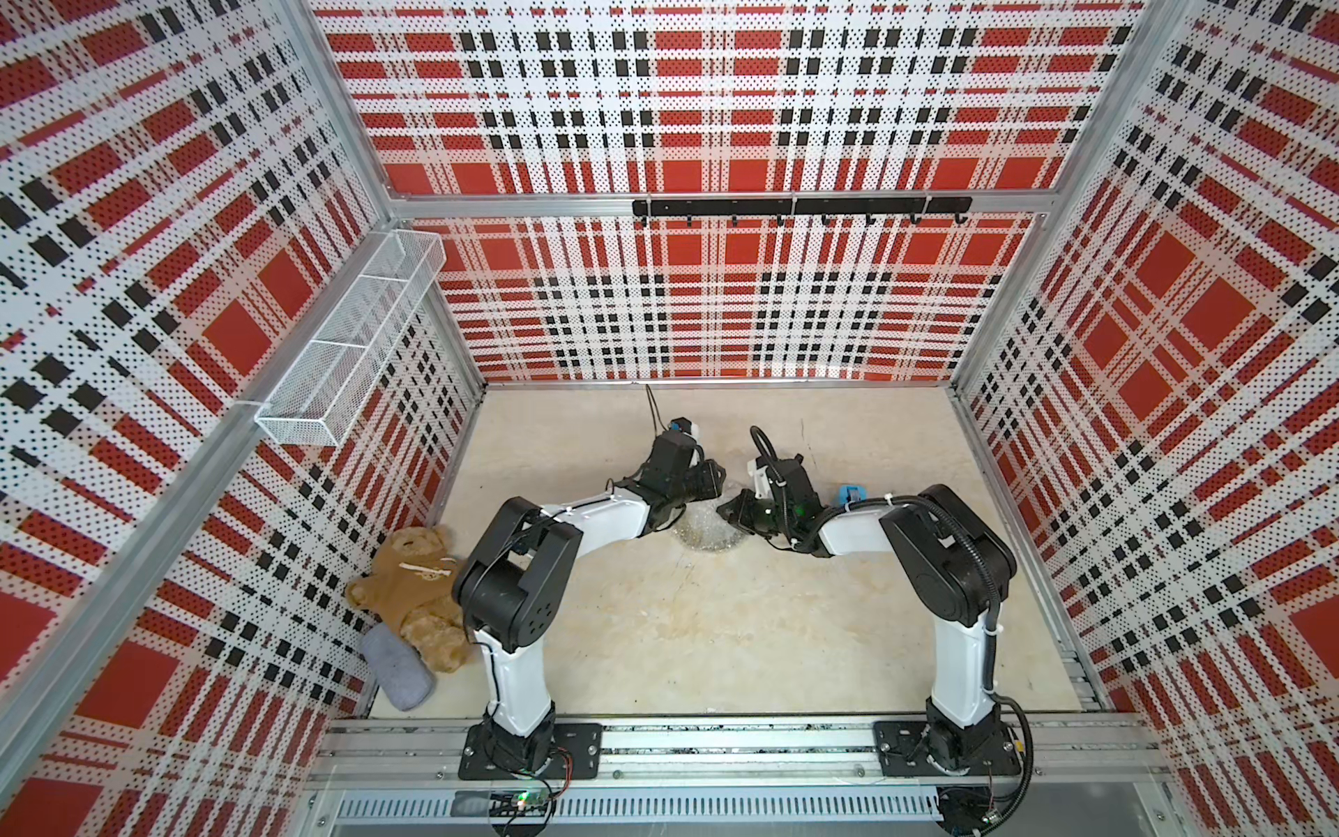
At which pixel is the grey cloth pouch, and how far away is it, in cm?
(401, 670), 80.3 cm
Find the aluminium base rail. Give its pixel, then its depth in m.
(398, 775), 0.733 m
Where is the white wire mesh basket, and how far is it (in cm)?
(316, 403), 69.4 cm
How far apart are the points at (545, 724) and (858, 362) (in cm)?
100.5
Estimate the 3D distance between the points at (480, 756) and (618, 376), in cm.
82.9
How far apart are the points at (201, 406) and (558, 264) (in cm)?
61.3
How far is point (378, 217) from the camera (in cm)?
90.6
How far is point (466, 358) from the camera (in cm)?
118.3
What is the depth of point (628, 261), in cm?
103.3
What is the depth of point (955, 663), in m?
0.601
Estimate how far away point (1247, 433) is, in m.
0.627
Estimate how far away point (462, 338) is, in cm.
116.4
